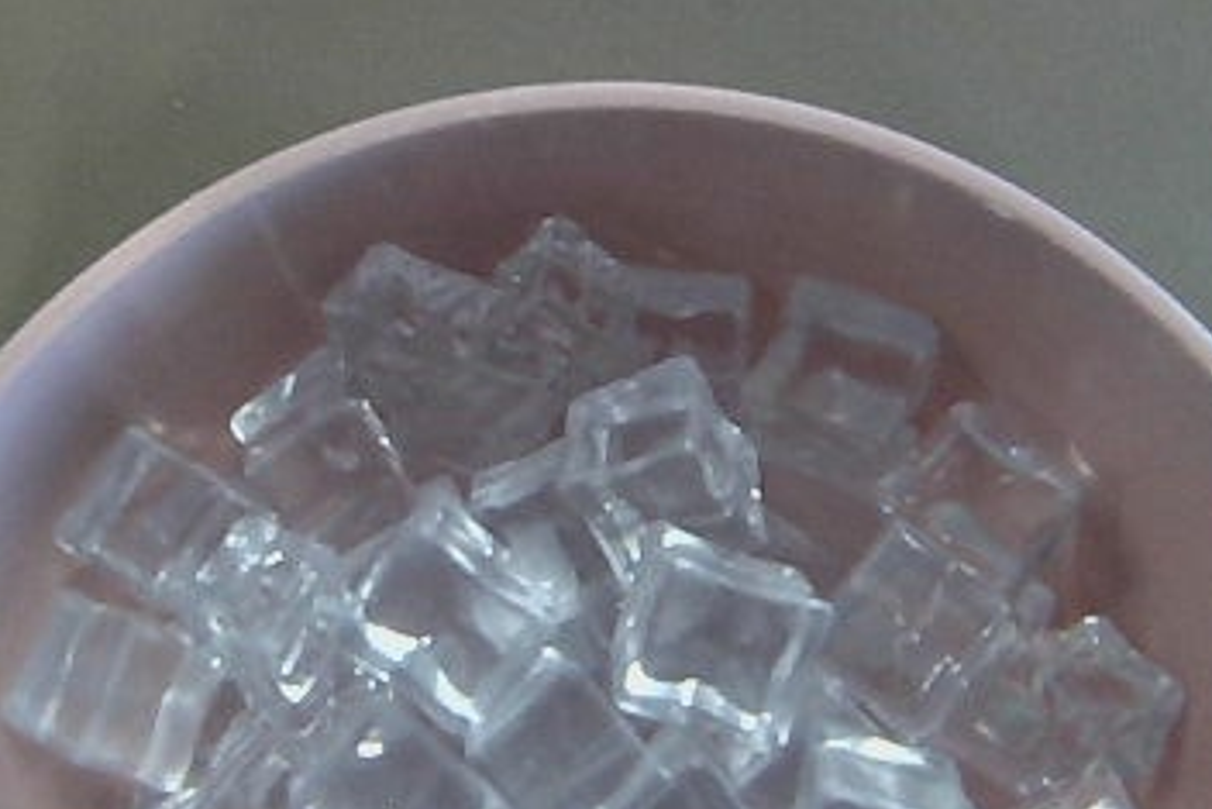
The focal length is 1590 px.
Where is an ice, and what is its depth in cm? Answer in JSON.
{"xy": [111, 693], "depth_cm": 24.2}
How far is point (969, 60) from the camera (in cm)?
29.7
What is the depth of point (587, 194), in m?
0.232
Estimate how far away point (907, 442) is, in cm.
23.9
